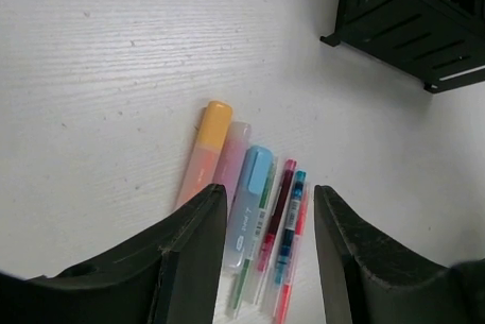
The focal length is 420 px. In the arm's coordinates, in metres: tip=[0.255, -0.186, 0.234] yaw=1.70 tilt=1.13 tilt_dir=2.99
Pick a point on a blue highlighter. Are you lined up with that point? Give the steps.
Blue highlighter: pixel (252, 194)
Where the gripper would land if lowered straight down: (140, 207)
Offset right in the picture ≈ 0.096 m
Offset up in the picture ≈ 0.012 m
Picture right, in the arm's axes = (cos(yaw), sin(yaw)) = (cos(1.70), sin(1.70)) = (-0.129, 0.992)
Picture up, in the arm's axes = (-sin(yaw), cos(yaw)) = (-0.992, -0.129)
Move = offset right × picture right + offset up × picture up = 0.096 × (-0.129, 0.992) + 0.012 × (-0.992, -0.129) = (-0.024, 0.094) m
Goal = tip + move = (0.255, -0.186) + (-0.024, 0.094) = (0.231, -0.092) m
Length of the move = √((-0.024)² + 0.094²) = 0.097 m
Lined up (within 0.02 m)? 0.097 ≥ 0.02, so no
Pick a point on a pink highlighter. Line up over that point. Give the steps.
Pink highlighter: pixel (231, 165)
Where the gripper would land if lowered straight down: (140, 207)
Offset right in the picture ≈ 0.074 m
Offset up in the picture ≈ 0.037 m
Picture right, in the arm's axes = (cos(yaw), sin(yaw)) = (cos(1.70), sin(1.70)) = (-0.129, 0.992)
Picture up, in the arm's axes = (-sin(yaw), cos(yaw)) = (-0.992, -0.129)
Move = offset right × picture right + offset up × picture up = 0.074 × (-0.129, 0.992) + 0.037 × (-0.992, -0.129) = (-0.046, 0.069) m
Goal = tip + move = (0.255, -0.186) + (-0.046, 0.069) = (0.209, -0.117) m
Length of the move = √((-0.046)² + 0.069²) = 0.083 m
Lined up already (within 0.02 m)? 0.083 ≥ 0.02, so no
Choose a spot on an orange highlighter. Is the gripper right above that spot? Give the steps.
Orange highlighter: pixel (208, 148)
Where the gripper would land if lowered straight down: (140, 207)
Offset right in the picture ≈ 0.052 m
Offset up in the picture ≈ 0.051 m
Picture right, in the arm's axes = (cos(yaw), sin(yaw)) = (cos(1.70), sin(1.70)) = (-0.129, 0.992)
Picture up, in the arm's axes = (-sin(yaw), cos(yaw)) = (-0.992, -0.129)
Move = offset right × picture right + offset up × picture up = 0.052 × (-0.129, 0.992) + 0.051 × (-0.992, -0.129) = (-0.057, 0.045) m
Goal = tip + move = (0.255, -0.186) + (-0.057, 0.045) = (0.198, -0.141) m
Length of the move = √((-0.057)² + 0.045²) = 0.073 m
Lined up (within 0.02 m)? 0.073 ≥ 0.02, so no
